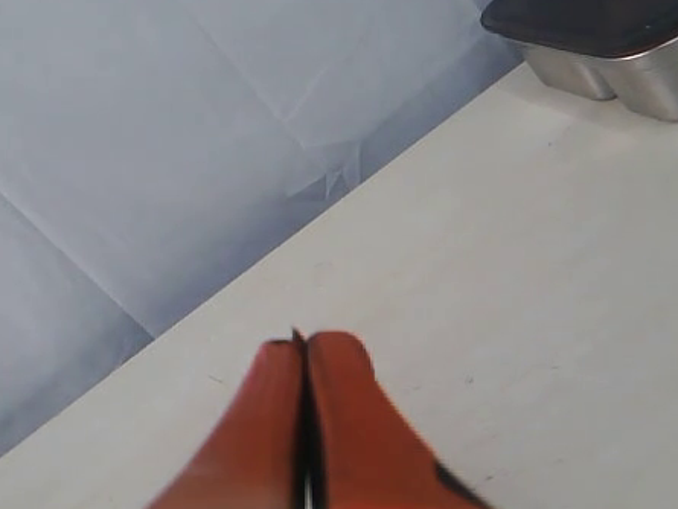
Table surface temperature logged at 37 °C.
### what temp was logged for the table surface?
The table surface was logged at 37 °C.

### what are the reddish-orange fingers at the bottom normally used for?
gripping and picking up objects

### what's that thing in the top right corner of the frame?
It's a silver metal container with a dark top, partly cut off by the frame edge.

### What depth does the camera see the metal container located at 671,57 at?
~43.1 centimeters

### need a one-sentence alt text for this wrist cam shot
A tilted view of a pale tabletop with reddish-orange gripper fingers in the foreground and a grey-white sheet hanging behind.

